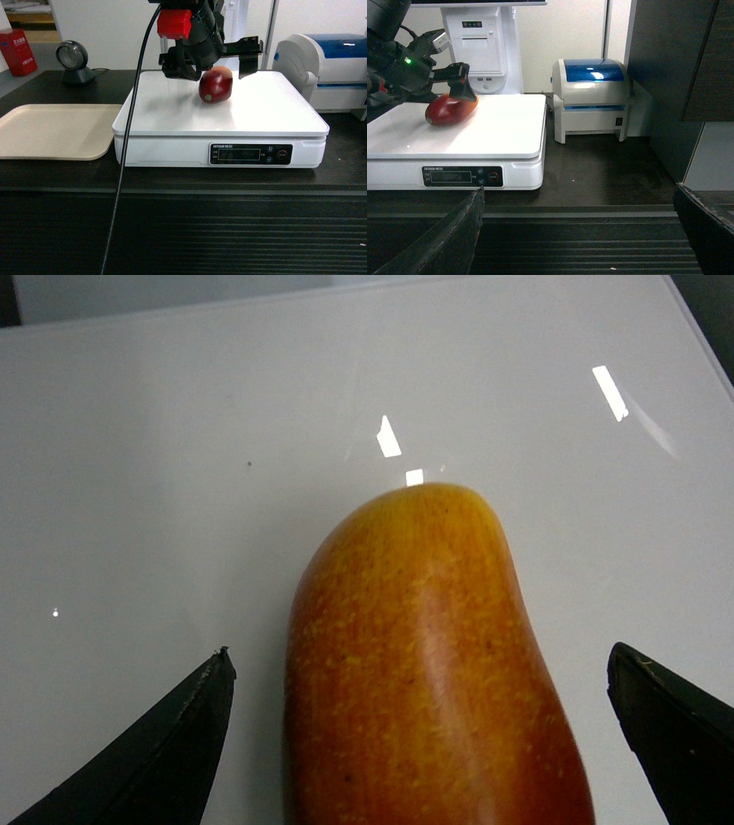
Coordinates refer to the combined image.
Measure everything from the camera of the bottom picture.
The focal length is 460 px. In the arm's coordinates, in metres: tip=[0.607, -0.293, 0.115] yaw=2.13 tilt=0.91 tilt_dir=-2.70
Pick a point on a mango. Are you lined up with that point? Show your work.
Mango: pixel (429, 677)
Going straight down, the gripper lands at: (418, 665)
Error right in the image ≈ -0.003 m
Error up in the image ≈ -0.005 m
Image right, in the arm's axes = (cos(yaw), sin(yaw)) = (cos(2.13), sin(2.13)) = (-0.531, 0.848)
Image up, in the arm's axes = (-sin(yaw), cos(yaw)) = (-0.848, -0.531)
Move = error right × image right + error up × image up = -0.003 × (-0.531, 0.848) + (-0.005) × (-0.848, -0.531) = (0.006, 0.000) m
New position = tip + move = (0.607, -0.293) + (0.006, 0.000) = (0.613, -0.293) m
Length of the move = √(0.006² + 0.000²) = 0.006 m
Lined up (within 0.02 m)? 0.006 < 0.02, so yes
